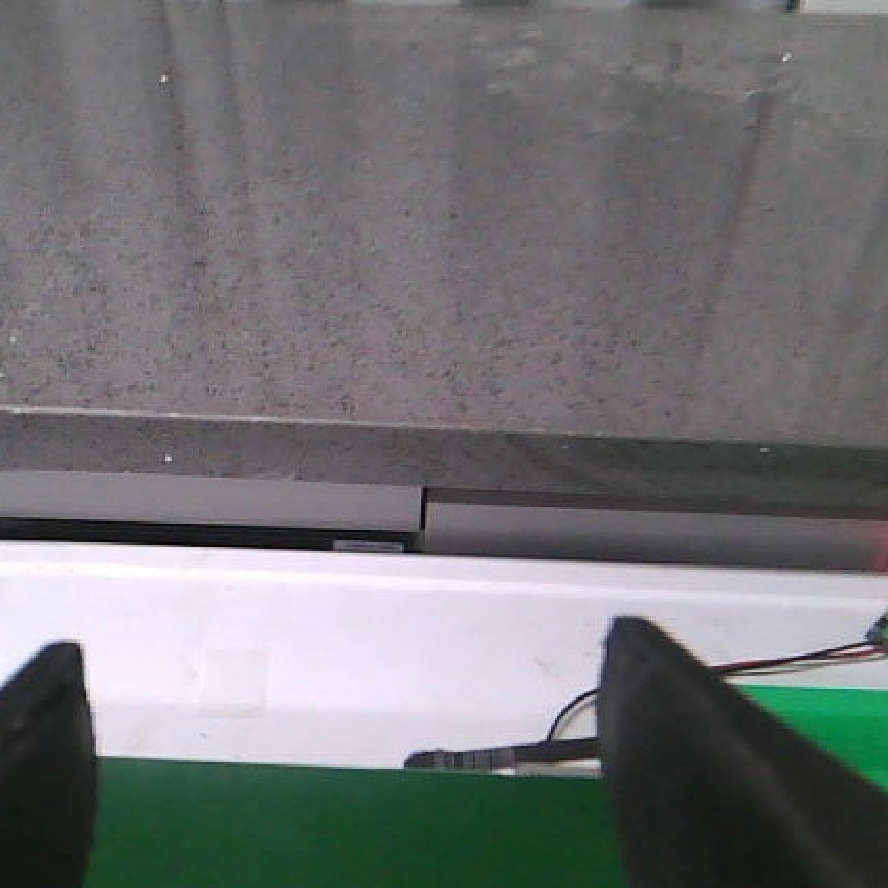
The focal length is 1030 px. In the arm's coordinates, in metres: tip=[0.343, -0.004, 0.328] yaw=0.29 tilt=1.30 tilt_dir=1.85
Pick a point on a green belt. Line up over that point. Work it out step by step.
Green belt: pixel (342, 868)
Where the gripper would land: below the picture
Gap right in the picture ~ 0.004 m
Gap up in the picture ~ 0.123 m
Picture right, in the arm's axes = (cos(yaw), sin(yaw)) = (cos(0.29), sin(0.29)) = (0.958, 0.286)
Picture up, in the arm's axes = (-sin(yaw), cos(yaw)) = (-0.286, 0.958)
Move = gap right * picture right + gap up * picture up = 0.004 * (0.958, 0.286) + 0.123 * (-0.286, 0.958) = (-0.031, 0.119) m
New position = tip + move = (0.343, -0.004) + (-0.031, 0.119) = (0.312, 0.115) m
Distance to move = sqrt((-0.031)**2 + 0.119**2) = 0.123 m
Lined up before moving (within 0.02 m)? 0.123 >= 0.02, so no
